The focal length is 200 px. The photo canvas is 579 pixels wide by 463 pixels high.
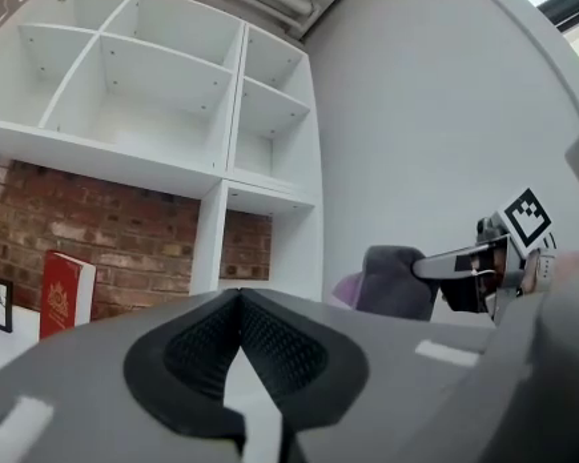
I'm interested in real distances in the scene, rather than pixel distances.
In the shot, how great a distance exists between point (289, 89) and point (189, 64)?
1.574ft

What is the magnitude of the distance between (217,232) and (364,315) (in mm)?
361

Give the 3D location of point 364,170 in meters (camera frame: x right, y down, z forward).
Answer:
(0.345, -0.262, 0.885)

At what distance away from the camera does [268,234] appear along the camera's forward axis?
845mm

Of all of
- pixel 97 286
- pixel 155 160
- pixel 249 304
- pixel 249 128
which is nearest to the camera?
pixel 249 304

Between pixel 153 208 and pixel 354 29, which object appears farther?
pixel 354 29

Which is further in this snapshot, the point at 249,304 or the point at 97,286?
the point at 97,286

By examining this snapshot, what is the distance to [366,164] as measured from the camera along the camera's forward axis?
0.878 m

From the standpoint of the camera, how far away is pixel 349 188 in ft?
3.081

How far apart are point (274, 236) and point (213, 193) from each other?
0.312 meters

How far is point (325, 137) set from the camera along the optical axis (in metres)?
1.070

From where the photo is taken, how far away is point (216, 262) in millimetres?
391

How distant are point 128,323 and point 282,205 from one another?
53.0cm

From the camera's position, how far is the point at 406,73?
70.8 centimetres

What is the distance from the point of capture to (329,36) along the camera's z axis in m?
1.054

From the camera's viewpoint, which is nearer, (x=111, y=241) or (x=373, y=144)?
(x=111, y=241)

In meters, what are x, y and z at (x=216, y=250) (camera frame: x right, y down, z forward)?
(-0.146, 0.043, 0.393)

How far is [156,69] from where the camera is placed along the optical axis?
373mm

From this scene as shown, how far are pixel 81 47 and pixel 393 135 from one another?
115.5cm

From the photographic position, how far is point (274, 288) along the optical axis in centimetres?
69.8

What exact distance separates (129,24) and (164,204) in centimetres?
68.0

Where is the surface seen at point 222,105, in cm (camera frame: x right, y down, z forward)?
(-17.7, -35.3, 47.1)

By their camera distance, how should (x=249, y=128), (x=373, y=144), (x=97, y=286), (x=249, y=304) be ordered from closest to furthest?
(x=249, y=304), (x=97, y=286), (x=249, y=128), (x=373, y=144)
